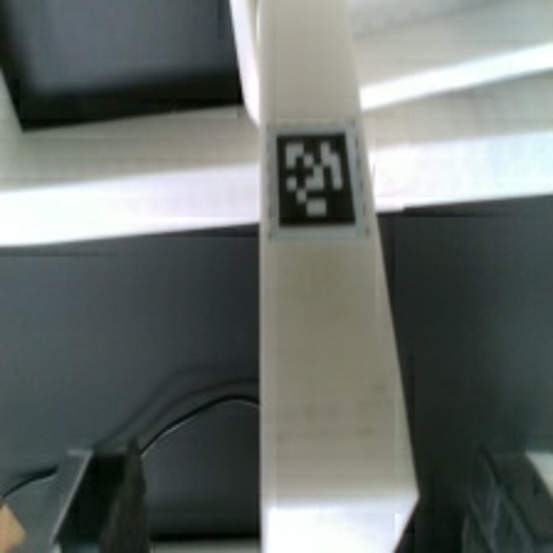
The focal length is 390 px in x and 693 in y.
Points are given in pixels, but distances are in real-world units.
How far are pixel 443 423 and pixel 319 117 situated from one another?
0.829 feet

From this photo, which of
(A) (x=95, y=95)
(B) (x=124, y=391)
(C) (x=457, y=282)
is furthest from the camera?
(B) (x=124, y=391)

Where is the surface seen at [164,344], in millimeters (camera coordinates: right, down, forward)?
(-85, 30, 285)

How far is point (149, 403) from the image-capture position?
12.41 inches

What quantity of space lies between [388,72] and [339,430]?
0.12 metres

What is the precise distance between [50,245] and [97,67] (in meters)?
0.09

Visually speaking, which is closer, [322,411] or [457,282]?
[322,411]

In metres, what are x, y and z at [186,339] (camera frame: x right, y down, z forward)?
(-0.068, 0.027, 0.282)

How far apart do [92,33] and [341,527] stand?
179mm

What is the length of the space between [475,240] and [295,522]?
202mm

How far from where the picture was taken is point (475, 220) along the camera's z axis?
0.23m

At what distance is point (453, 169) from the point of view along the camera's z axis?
0.18m

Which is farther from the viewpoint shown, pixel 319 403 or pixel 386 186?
pixel 386 186

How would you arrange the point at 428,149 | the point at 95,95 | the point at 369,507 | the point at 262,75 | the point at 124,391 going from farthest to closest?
the point at 124,391 > the point at 95,95 > the point at 428,149 > the point at 262,75 > the point at 369,507

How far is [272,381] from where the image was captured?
84mm

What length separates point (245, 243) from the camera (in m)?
0.24

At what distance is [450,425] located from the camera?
317 millimetres

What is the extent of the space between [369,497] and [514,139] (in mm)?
145

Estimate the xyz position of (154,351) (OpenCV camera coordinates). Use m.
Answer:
(-0.093, 0.033, 0.288)

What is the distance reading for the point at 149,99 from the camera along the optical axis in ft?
0.67

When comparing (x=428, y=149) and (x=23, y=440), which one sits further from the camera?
(x=23, y=440)

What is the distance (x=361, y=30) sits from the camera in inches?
7.18

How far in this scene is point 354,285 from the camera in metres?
0.09
